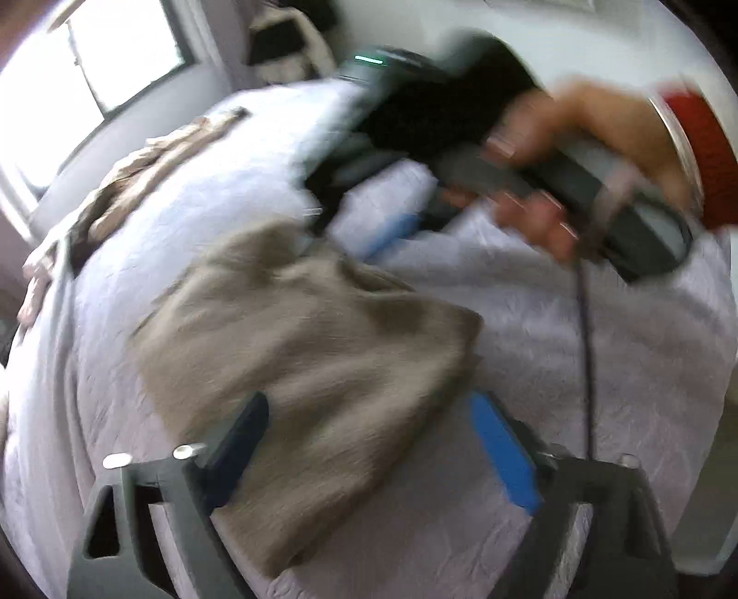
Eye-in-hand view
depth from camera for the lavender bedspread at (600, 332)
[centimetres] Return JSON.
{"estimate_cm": 18.5}
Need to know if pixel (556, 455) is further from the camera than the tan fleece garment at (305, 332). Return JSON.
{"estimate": false}
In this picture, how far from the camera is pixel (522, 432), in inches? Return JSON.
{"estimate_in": 3.2}
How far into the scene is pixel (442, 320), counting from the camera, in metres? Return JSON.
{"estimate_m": 0.194}
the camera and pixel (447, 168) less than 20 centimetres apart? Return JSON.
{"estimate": true}
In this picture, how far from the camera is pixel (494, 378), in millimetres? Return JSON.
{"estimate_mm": 190}
